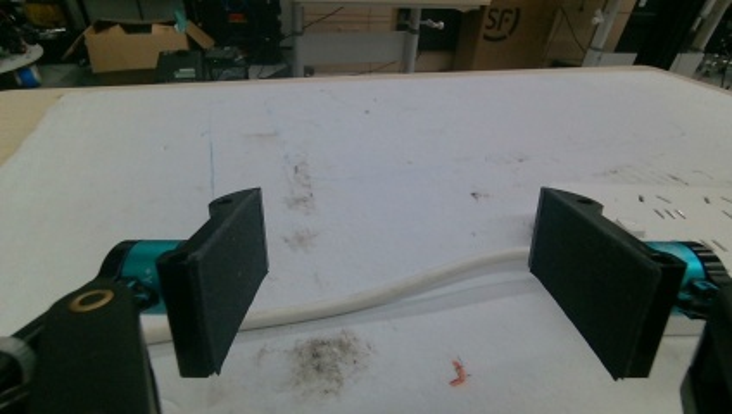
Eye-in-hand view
How much larger is the depth of the spot at (83,56) than that of the spot at (563,326)?
215.4 cm.
What's the depth to the spot at (458,245)?
21.7 cm.
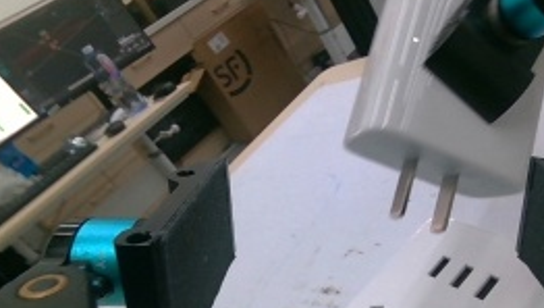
How much larger is the depth of the spot at (337,188) than that of the spot at (447,136)?
27.7 cm.
What's the depth to the spot at (430,198)?
29.6 cm.
